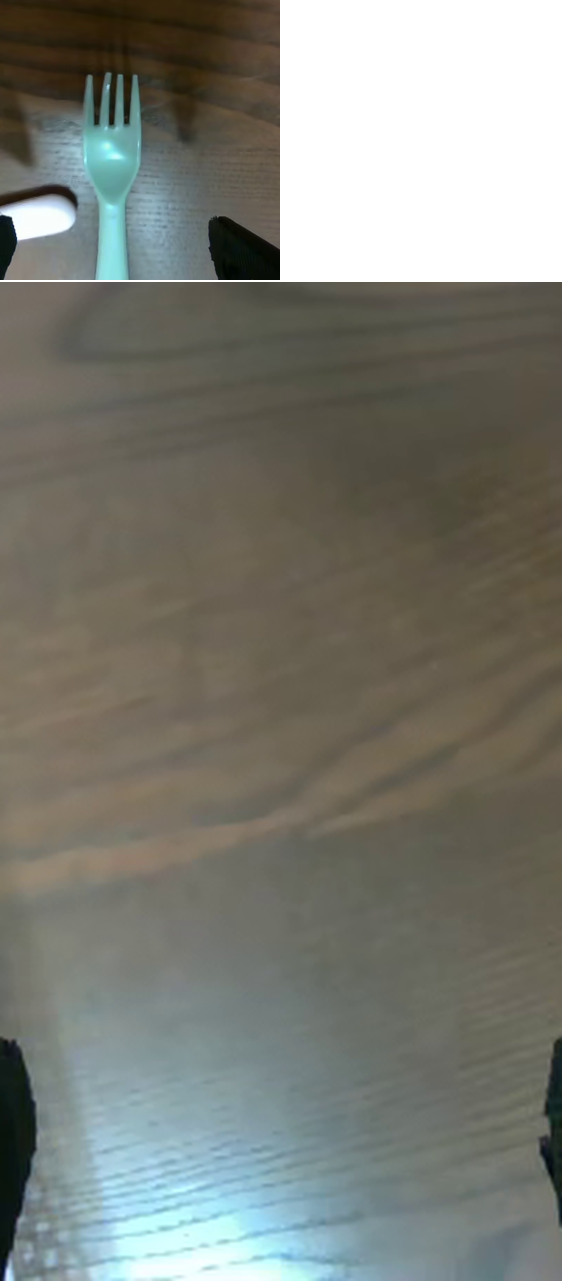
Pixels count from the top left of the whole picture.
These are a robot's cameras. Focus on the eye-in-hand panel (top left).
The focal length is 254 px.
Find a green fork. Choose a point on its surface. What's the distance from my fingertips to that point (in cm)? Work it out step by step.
Where the fingertips would meet: pixel (106, 229), depth ~ 9.5 cm
Green fork: pixel (111, 166), depth ~ 11.3 cm
Forward = object depth - fingertip depth = 11.3 - 9.5 = 1.8 cm
Right of the fingertips ~ 0.2 cm
Down from the fingertips ~ -2.2 cm
Distance = sqrt(forward**2 + right**2 + down**2) = sqrt(1.8**2 + 0.2**2 + (-2.2)**2) = 2.8 cm
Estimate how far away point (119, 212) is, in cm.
12.6
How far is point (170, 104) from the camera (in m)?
0.107
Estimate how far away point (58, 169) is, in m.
0.119
